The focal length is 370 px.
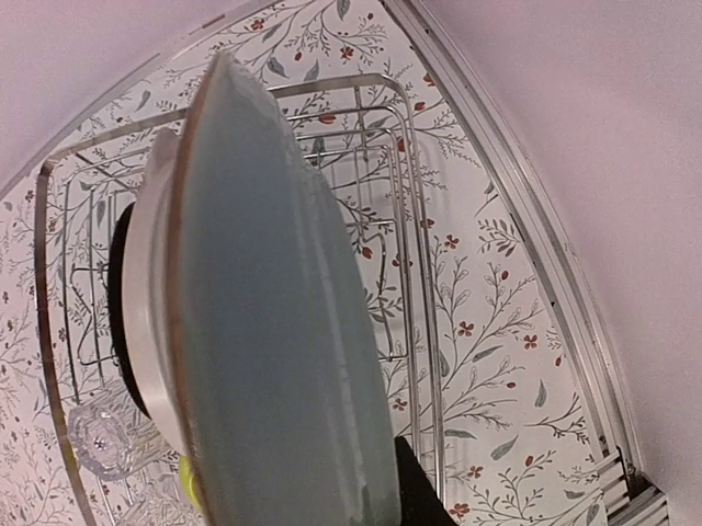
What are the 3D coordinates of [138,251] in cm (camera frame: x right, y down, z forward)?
(-8.7, -0.4, 13.5)

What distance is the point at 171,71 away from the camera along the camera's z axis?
34.7 centimetres

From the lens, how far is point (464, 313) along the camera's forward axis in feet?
1.01

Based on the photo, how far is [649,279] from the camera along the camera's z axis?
23.3 centimetres

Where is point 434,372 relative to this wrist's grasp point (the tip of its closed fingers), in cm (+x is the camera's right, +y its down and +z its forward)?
(6.9, 4.3, 21.4)

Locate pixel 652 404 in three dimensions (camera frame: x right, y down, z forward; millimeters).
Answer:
(305, 146, 276)

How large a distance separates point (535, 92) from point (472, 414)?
0.29 m

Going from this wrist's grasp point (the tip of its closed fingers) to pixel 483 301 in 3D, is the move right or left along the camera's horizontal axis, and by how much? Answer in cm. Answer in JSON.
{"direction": "right", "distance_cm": 11.0}

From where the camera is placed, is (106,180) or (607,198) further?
(106,180)

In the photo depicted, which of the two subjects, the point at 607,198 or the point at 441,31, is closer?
the point at 607,198

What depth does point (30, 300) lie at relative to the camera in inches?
13.93

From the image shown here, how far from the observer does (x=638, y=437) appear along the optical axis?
0.31 meters

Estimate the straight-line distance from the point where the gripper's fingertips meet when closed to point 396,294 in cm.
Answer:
22.5

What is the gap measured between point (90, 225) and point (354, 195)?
0.30 metres

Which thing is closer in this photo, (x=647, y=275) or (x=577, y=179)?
(x=647, y=275)

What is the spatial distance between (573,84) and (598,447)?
1.149 ft

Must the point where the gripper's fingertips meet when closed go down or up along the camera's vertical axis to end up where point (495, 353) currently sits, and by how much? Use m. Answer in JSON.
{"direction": "down", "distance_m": 0.028}

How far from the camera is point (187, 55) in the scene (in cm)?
34.7

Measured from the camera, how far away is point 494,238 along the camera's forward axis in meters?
0.31

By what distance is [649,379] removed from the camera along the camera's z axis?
272 mm

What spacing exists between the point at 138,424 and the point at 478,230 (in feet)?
1.04

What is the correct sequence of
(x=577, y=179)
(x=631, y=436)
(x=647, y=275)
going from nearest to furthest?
(x=647, y=275) → (x=577, y=179) → (x=631, y=436)

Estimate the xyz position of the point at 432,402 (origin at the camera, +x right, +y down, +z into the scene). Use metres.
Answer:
(0.070, 0.124, 0.306)

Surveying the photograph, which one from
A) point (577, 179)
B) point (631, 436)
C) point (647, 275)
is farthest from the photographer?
point (631, 436)

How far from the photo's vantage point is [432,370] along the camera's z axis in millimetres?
308

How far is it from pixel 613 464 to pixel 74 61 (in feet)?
2.46

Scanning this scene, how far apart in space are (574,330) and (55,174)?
61.7 cm
